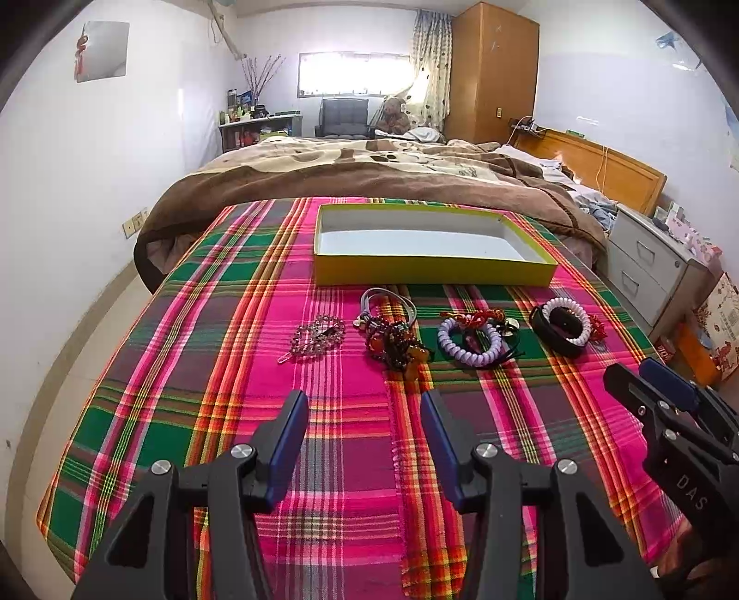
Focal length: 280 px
Prompt: What's the additional depth of the surface at (396, 114) compared with the surface at (436, 162) (centimeters)? Tell me briefly.
Response: The surface at (396, 114) is 113.3 cm farther back.

Prompt: How far is the surface at (357, 285) from the surface at (396, 114) (centimeters)? Tell me briefly.
Response: approx 280.2 cm

Prompt: Tell me the distance between the surface at (417, 105) and the surface at (440, 295). (in centimeters) Tell me briefly.
Response: I'd say 294.5 cm.

